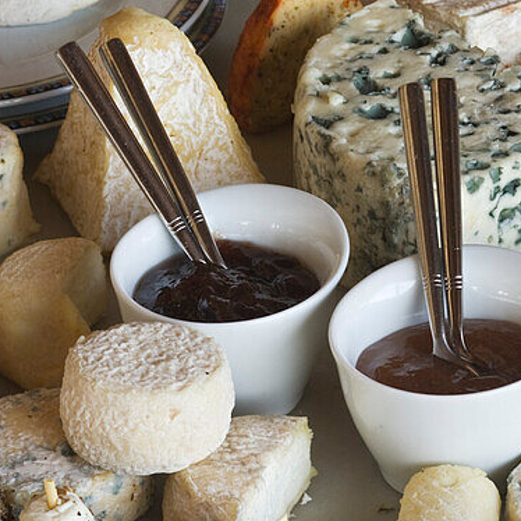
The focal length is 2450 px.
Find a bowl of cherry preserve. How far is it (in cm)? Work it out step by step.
Pixel: (251, 286)
Opposite edges: (123, 237), (329, 321)
Size in pixels = √((329 - 123)² + (321 - 237)²) = 222 px
True size ≈ 9.6 cm
Distance from the camera = focal length × true size / size in pixels = 2450 × 9.6 / 222 = 105.9 cm
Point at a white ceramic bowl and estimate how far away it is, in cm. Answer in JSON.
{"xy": [471, 413], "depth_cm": 98.9}
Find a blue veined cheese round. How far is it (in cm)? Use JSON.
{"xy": [491, 133], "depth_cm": 113.5}
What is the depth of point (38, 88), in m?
1.239
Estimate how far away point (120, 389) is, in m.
0.973
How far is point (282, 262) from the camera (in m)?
1.085
